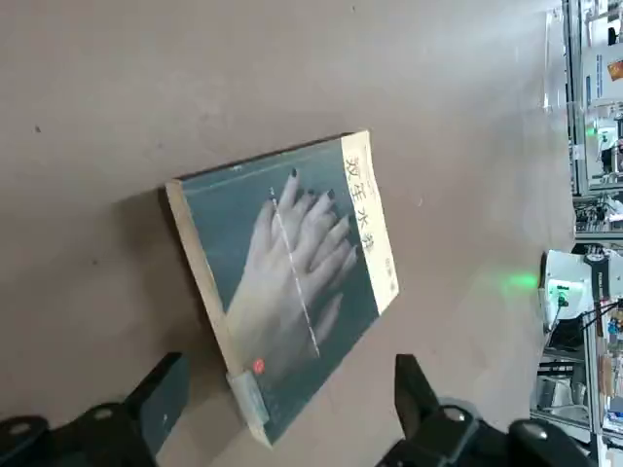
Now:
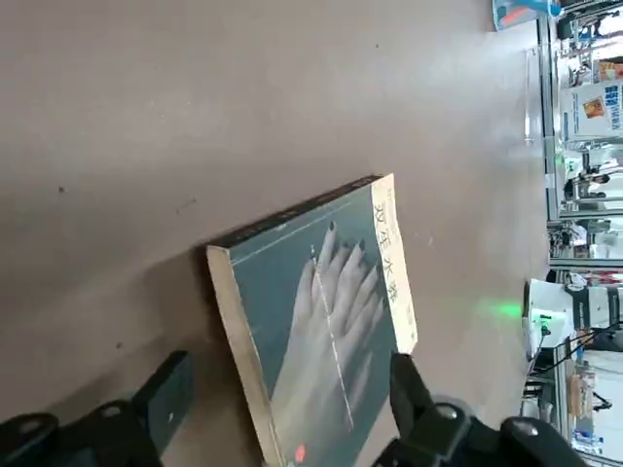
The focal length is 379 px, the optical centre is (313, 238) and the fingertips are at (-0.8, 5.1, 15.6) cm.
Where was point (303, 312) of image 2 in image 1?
[262, 245]
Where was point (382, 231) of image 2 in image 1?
[355, 184]
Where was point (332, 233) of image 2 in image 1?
[295, 179]
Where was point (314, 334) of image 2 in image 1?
[274, 266]
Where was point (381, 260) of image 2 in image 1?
[354, 211]
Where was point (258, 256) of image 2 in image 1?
[213, 191]
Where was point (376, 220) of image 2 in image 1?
[348, 173]
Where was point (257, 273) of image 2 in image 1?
[212, 206]
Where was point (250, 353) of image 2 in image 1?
[206, 271]
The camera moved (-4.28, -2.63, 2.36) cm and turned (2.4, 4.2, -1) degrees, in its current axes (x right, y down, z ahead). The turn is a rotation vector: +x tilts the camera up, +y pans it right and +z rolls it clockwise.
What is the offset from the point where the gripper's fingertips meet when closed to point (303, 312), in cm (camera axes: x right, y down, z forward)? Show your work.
In image 1: (262, 245)
Lens distortion: small
Corrected for the turn = (262, 245) rotated by (-2.4, -4.2, 1) degrees = (233, 260)
Shift in x = 233 - 303 = -70 px
Pixels from centre = 233 - 313 = -80 px
Depth = (focal length · move right - pixels from centre · move ahead) / shift = (379 · (-4.28) - (-80) · 2.36) / (-70) = (-1622.12 - (-188.8)) / (-70) = -1433.32 / (-70) = 20.5 cm
Right of the camera = (x - centre x) · depth / focal length = (303 - 313) · 20.5 / 379 = -0.5 cm
Down from the camera = (y - centre y) · depth / focal length = (312 - 238) · 20.5 / 379 = 4.0 cm
Offset = (right, down, depth) - fingertips = (-0.5, 4.0, 20.5) - (-0.8, 5.1, 15.6) = (0.3, -1.1, 4.9) cm
If I closed now, would that point be between the fingertips? no
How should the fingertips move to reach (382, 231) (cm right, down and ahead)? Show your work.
In image 1: (355, 184)
Lens distortion: small
Corrected for the turn = (355, 184) rotated by (-2.4, -4.2, 1) degrees = (328, 201)
Shift in x = 328 - 382 = -54 px
Pixels from centre = 328 - 313 = 15 px
Depth = (focal length · move right - pixels from centre · move ahead) / shift = (379 · (-4.28) - 15 · 2.36) / (-54) = (-1622.12 - 35.4) / (-54) = -1657.52 / (-54) = 30.7 cm
Right of the camera = (x - centre x) · depth / focal length = (382 - 313) · 30.7 / 379 = 5.6 cm
Down from the camera = (y - centre y) · depth / focal length = (231 - 238) · 30.7 / 379 = -0.6 cm
Offset = (right, down, depth) - fingertips = (5.6, -0.6, 30.7) - (-0.8, 5.1, 15.6) = (6.4, -5.7, 15.1) cm
If I closed now, would that point be between the fingertips? no
